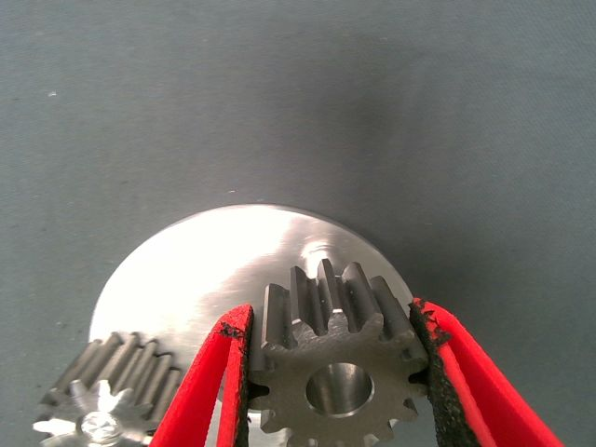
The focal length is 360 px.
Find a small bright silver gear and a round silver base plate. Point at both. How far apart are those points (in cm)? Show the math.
Small bright silver gear: at (338, 358), depth ≈ 7.6 cm
Round silver base plate: at (211, 263), depth ≈ 13.8 cm
Offset in the image plane ≈ 4.5 cm
Depth offset = 13.8 - 7.6 = 6.2 cm
Straight-line distance = √(offset in the image plane² + depth offset²) = √(4.5² + 6.2²) = 7.7 cm
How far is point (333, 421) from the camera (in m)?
0.082
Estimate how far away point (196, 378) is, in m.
0.068
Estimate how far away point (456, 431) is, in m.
0.066
